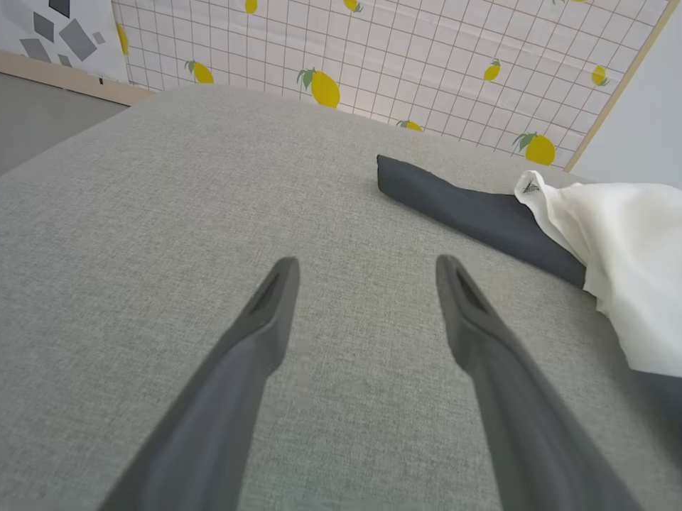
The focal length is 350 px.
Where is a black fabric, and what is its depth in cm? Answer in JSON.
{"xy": [485, 215], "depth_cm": 26.8}
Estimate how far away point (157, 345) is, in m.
0.167
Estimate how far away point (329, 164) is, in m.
0.306
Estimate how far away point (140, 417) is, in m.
0.145
